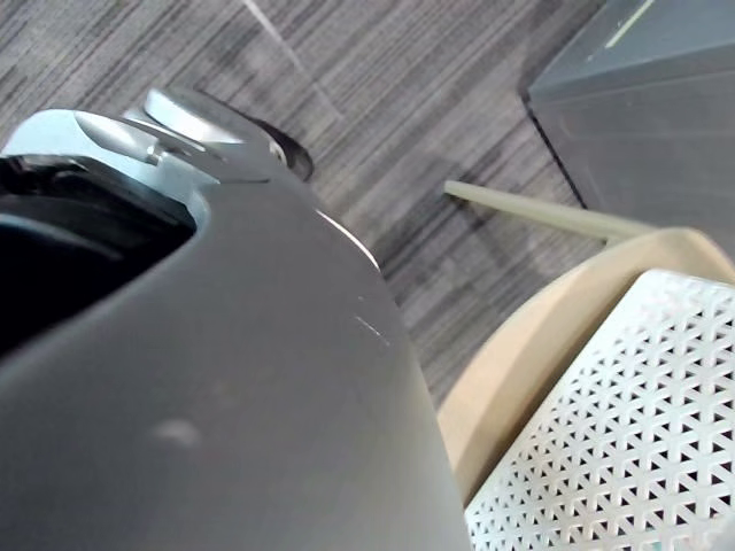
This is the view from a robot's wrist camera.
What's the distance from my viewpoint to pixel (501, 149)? It's about 745 millimetres away.
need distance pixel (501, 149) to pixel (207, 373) Roughly 793 millimetres in a straight line.
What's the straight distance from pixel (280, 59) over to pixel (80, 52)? Best guess: 281 millimetres.
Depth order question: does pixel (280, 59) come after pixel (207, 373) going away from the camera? yes
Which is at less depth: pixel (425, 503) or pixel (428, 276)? Pixel (425, 503) is closer to the camera.
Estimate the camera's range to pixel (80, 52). Roughly 494 millimetres from the viewpoint.
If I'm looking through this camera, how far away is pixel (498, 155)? Roughly 742 millimetres.
